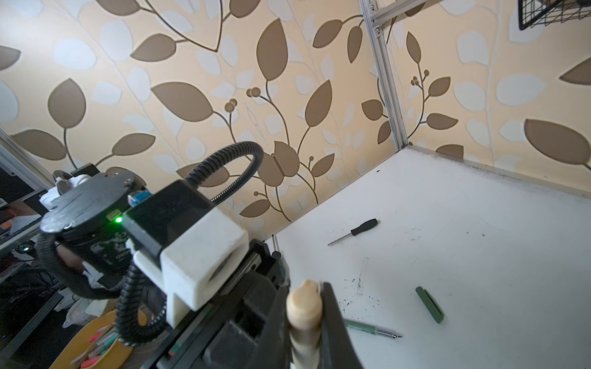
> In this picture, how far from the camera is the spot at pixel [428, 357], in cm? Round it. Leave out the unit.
31
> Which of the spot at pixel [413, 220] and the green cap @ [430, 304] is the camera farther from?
spot at pixel [413, 220]
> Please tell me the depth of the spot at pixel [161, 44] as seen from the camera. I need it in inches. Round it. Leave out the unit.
21
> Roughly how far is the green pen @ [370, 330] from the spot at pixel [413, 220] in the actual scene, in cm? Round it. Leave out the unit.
27
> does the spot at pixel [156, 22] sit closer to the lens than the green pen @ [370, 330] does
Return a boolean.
false
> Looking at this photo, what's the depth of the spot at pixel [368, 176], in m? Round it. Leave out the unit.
0.75
